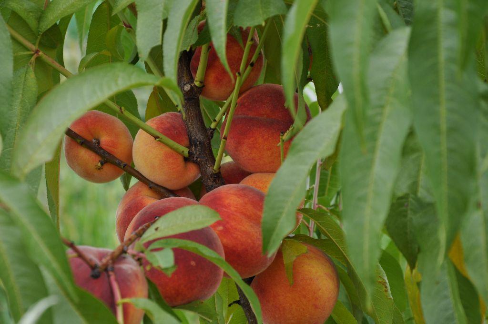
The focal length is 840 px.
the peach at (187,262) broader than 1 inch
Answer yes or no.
Yes
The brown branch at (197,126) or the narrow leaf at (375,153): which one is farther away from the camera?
brown branch
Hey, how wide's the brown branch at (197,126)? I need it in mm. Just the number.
14
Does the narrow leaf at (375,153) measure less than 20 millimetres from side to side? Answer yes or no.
No
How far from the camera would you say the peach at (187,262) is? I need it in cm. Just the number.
54.0
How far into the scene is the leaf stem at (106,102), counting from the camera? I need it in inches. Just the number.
23.7
